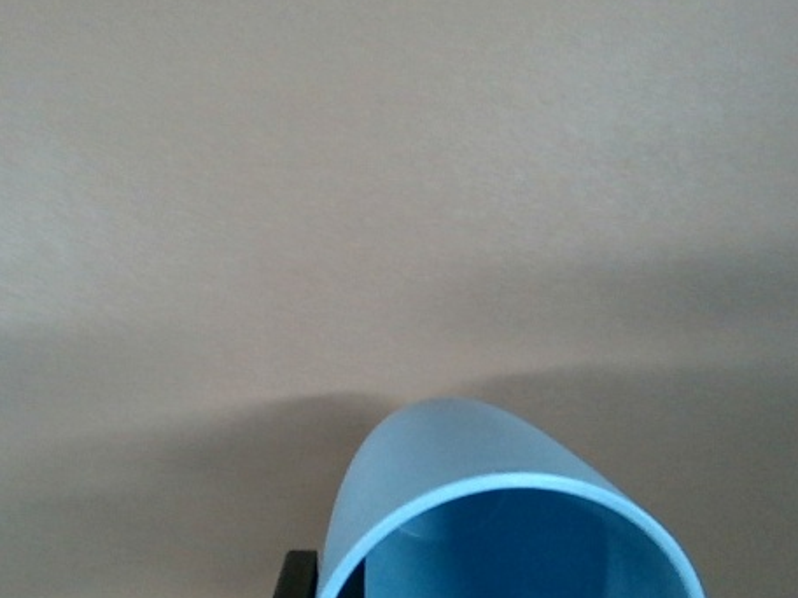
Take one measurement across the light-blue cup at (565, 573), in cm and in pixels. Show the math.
Real size ≈ 7.2 cm
Edge pixels: (324, 557), (698, 583)
Size in pixels = √((698 - 324)² + (583 - 557)²) = 375 px
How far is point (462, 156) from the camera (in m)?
0.262
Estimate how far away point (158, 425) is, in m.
0.272
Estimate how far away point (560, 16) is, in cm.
25.6
